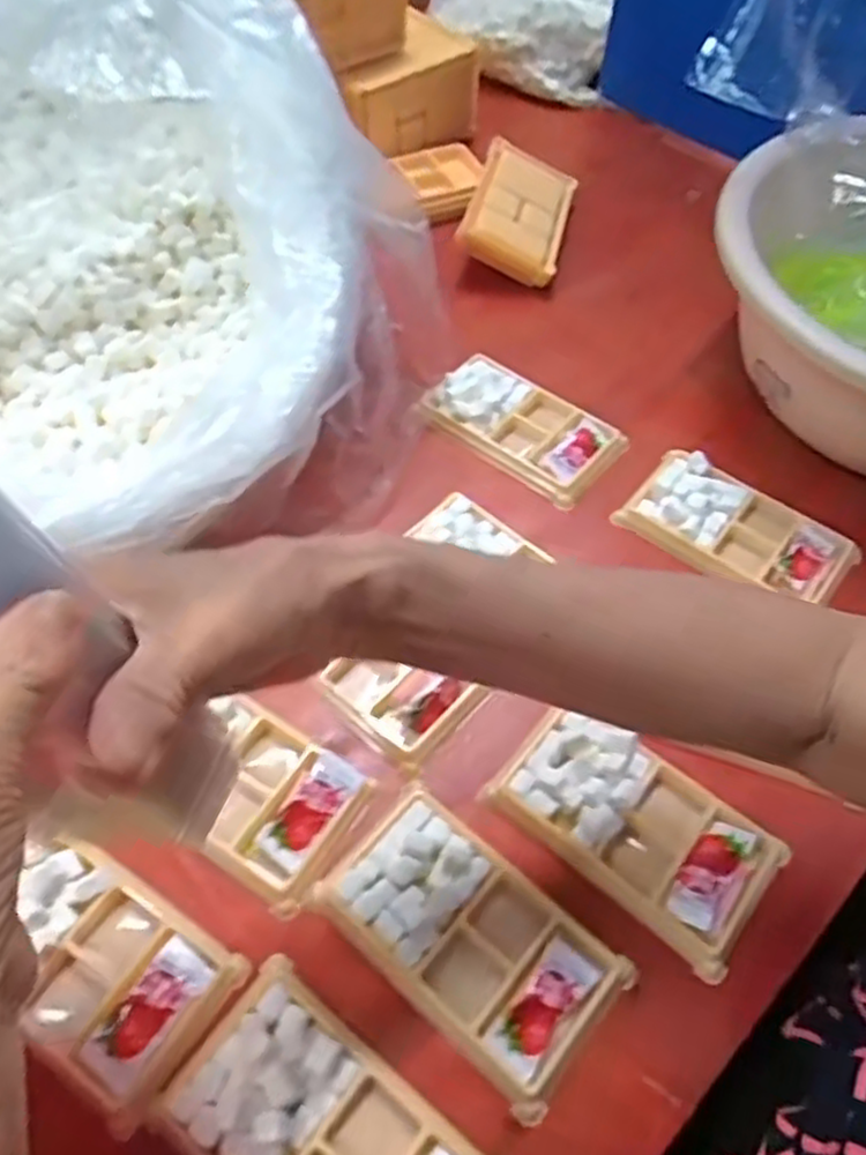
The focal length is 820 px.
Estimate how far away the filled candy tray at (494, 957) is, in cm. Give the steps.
Edges: (366, 836), (578, 1047)
Real size ≈ 14.0 cm
Size in pixels = √((578 − 366)² + (1047 − 836)²) = 299 px
Distance = focal length × real size / size in pixels = 820 × 14.0 / 299 = 38.4 cm
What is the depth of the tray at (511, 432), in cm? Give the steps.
Edges: (446, 375), (599, 476)
Real size ≈ 12.8 cm
Size in pixels = √((599 − 446)² + (476 − 375)²) = 183 px
Distance = focal length × real size / size in pixels = 820 × 12.8 / 183 = 57.4 cm
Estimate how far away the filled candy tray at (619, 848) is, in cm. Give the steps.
Edges: (530, 733), (749, 918)
Real size ≈ 14.4 cm
Size in pixels = √((749 − 530)² + (918 − 733)²) = 287 px
Distance = focal length × real size / size in pixels = 820 × 14.4 / 287 = 41.1 cm
